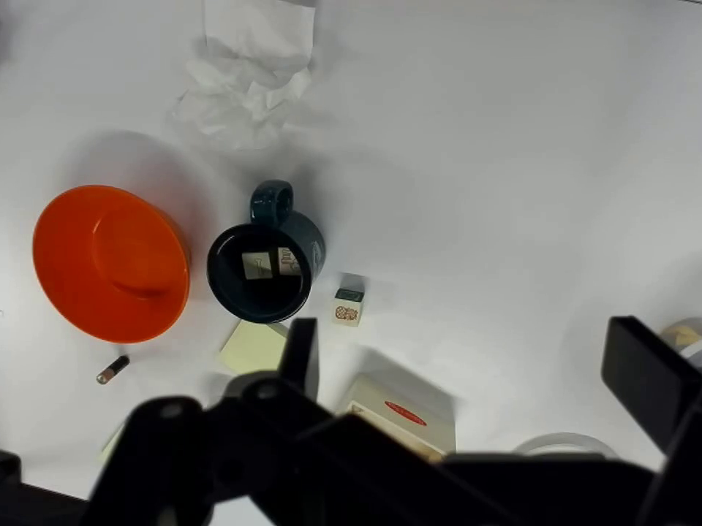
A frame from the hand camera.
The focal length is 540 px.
point 433,227 distance to camera (meters): 0.571
point 429,293 → point 519,42 length (meters): 0.268
range to point 429,293 (meters): 0.596
point 217,494 distance to camera (meters): 0.116
camera range to point 519,42 (meters): 0.499
